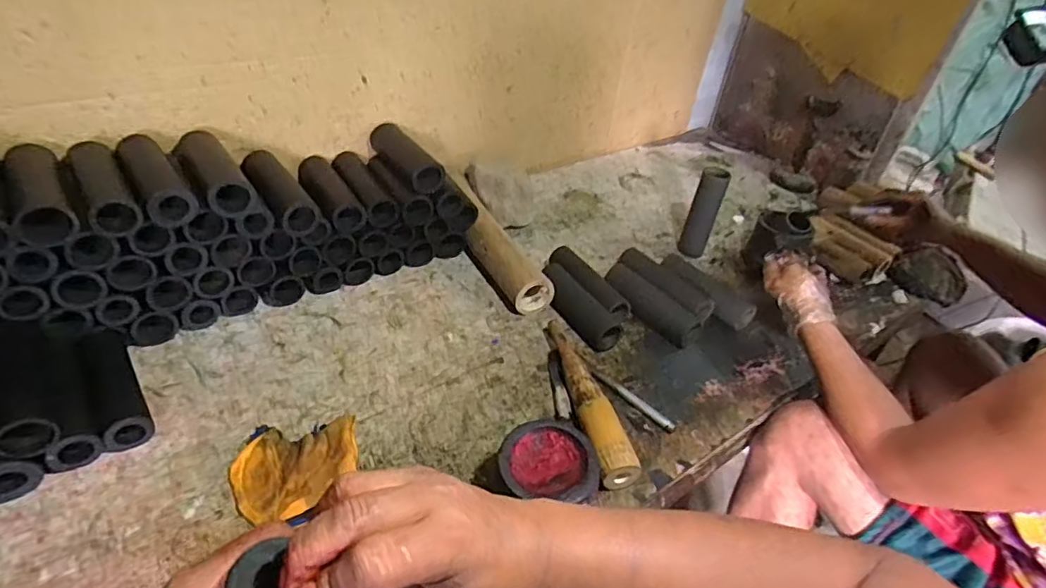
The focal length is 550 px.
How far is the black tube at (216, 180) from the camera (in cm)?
78.6
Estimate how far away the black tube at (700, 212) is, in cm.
108.6
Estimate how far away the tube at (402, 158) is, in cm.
97.1
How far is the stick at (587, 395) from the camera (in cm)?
77.8
